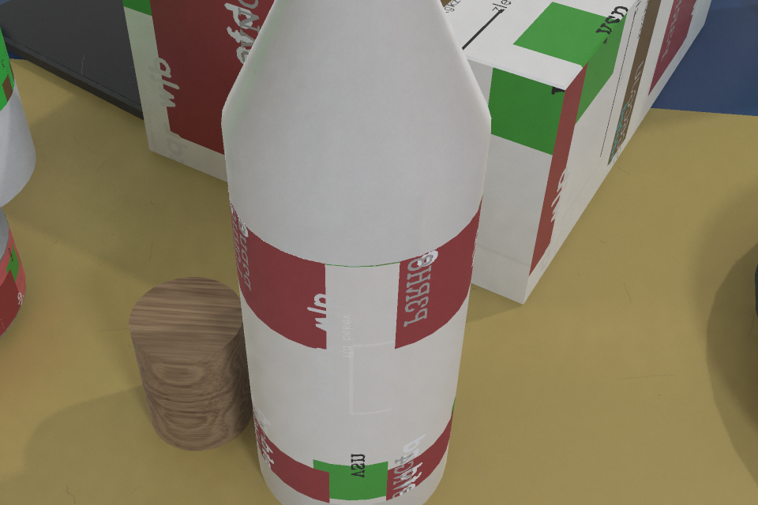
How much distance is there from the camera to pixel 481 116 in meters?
0.207

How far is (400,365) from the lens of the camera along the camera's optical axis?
233mm

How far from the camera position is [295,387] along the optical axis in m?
0.241

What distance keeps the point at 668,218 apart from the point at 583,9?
114mm

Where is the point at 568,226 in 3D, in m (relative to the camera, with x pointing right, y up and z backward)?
(0.078, 0.011, -0.378)

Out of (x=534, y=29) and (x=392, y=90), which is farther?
(x=534, y=29)

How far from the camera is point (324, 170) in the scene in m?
0.191

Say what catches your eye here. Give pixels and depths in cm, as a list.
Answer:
- cylinder (193, 362): 27.4 cm

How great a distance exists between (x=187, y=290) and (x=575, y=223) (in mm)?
177

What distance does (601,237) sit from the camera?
0.387 m

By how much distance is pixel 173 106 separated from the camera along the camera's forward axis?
0.393 meters

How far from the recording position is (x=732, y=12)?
534 millimetres

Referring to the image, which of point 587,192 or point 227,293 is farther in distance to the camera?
point 587,192

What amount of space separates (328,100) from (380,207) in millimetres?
25

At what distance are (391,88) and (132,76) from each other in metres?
0.298

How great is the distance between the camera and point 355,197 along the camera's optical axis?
192mm

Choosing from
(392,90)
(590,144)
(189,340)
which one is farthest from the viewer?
(590,144)

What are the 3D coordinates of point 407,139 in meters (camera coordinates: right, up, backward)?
(0.006, 0.024, -0.191)
